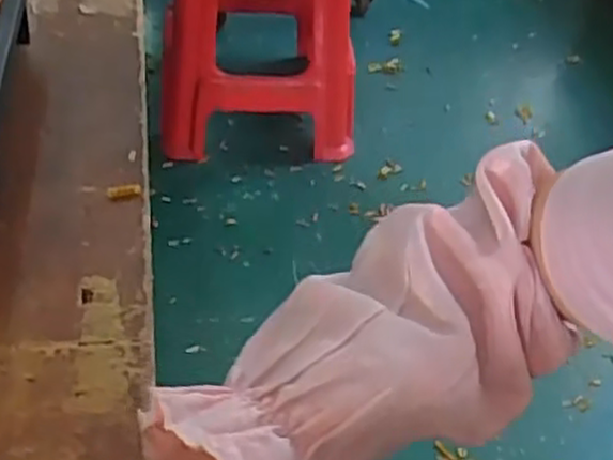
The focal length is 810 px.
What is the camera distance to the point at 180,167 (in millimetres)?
1690

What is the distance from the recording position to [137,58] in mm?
591

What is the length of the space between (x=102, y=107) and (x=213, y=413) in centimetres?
30.7

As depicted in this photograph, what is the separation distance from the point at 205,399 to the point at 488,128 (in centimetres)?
170.6

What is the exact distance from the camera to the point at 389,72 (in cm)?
204.0

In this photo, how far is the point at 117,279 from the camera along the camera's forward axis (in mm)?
429

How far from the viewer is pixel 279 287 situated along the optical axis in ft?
4.939

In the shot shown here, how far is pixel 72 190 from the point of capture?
0.480 meters

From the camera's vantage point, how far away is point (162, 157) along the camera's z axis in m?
1.712

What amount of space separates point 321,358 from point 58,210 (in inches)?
8.93

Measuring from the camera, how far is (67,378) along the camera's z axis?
382mm

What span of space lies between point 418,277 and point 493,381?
0.196 ft

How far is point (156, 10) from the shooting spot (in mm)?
2174

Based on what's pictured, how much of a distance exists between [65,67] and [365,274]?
0.317m

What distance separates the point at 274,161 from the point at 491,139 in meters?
0.530

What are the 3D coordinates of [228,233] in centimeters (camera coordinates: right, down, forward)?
(-15.0, 0.9, 155.0)

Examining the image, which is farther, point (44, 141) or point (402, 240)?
point (44, 141)

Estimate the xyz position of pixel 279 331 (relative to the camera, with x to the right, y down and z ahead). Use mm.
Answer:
(-11, 41, 327)

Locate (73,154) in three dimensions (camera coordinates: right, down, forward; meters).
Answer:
(-0.145, -0.046, 0.504)
